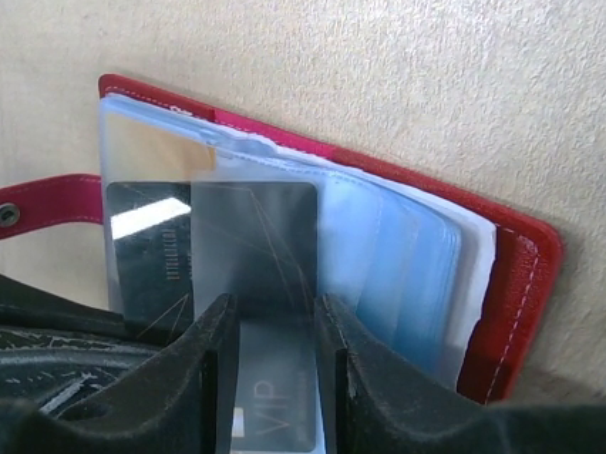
depth to pixel (160, 160) - 17.2 cm
how much farther pixel (295, 94) is than pixel (586, 302) - 3.4 cm
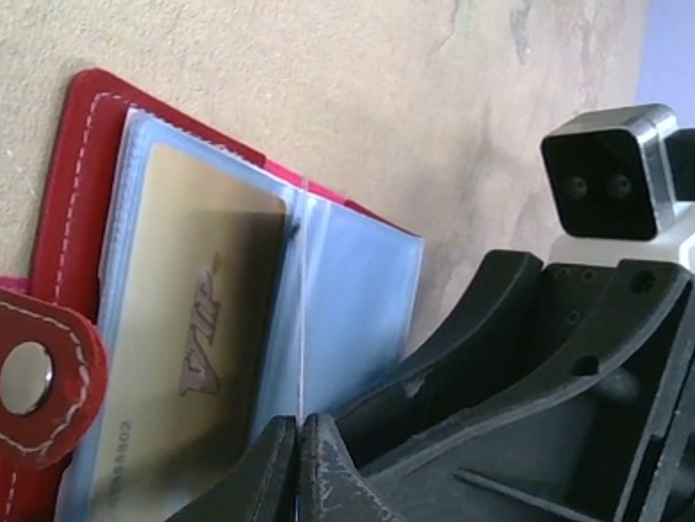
depth to pixel (212, 360) - 16.4 cm
how much farther pixel (546, 275) is than pixel (293, 68) - 5.2 cm
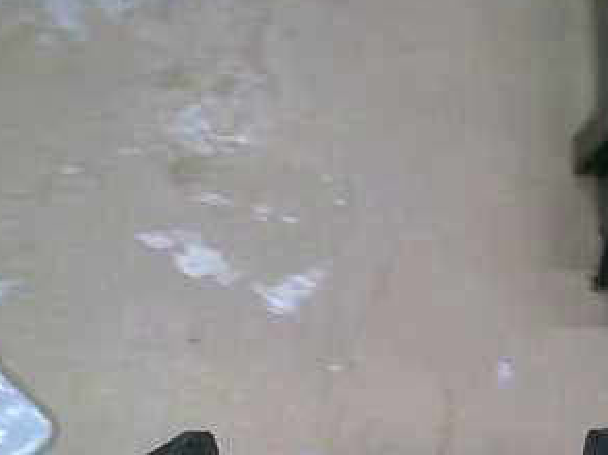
depth to pixel (298, 1) - 33.5 cm
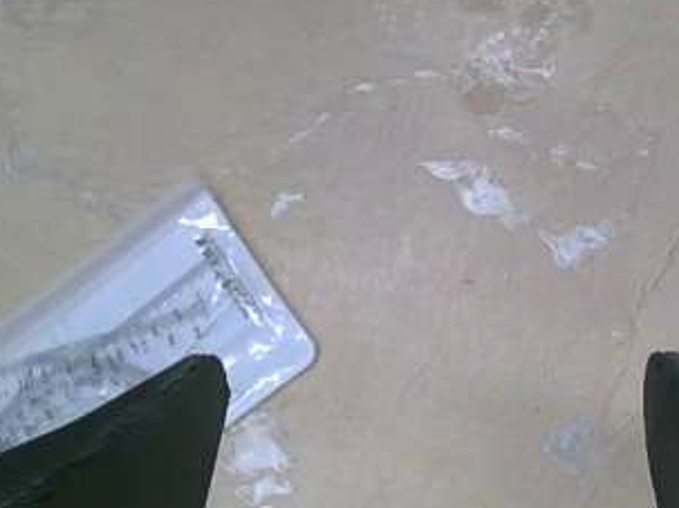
depth to pixel (312, 137) - 32.5 cm
